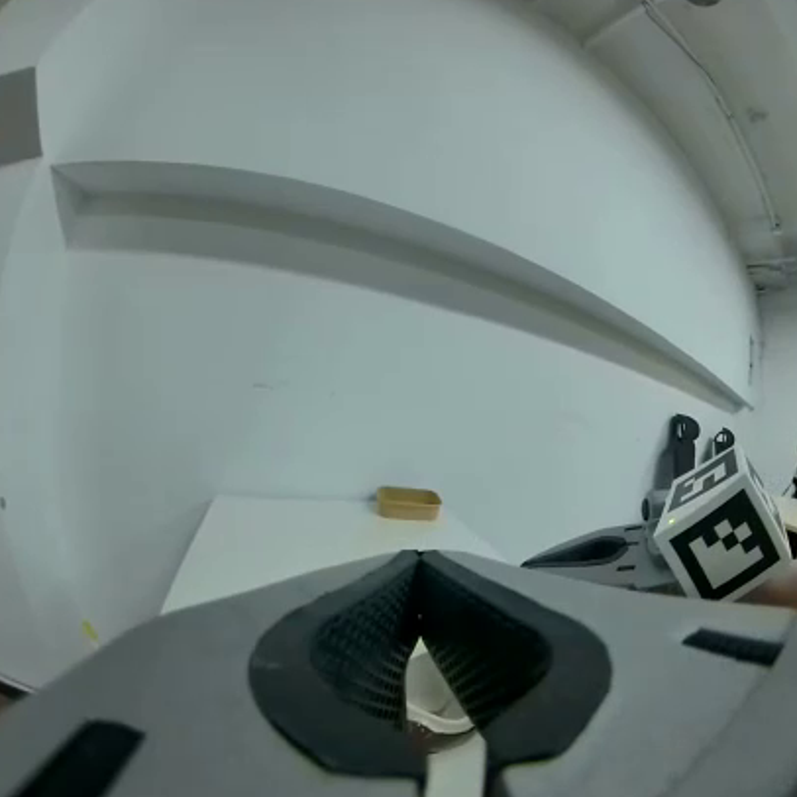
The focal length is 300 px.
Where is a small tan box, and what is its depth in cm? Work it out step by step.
Location: (397, 503)
Opposite edges: (377, 501), (441, 506)
Span in pixels = √((441 - 377)² + (506 - 501)²) = 64 px
Real span ≈ 16.6 cm
Distance from the camera = focal length × real span / span in pixels = 300 × 16.6 / 64 = 77.8 cm
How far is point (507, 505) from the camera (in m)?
1.02
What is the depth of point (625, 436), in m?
1.30
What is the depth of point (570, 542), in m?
0.24
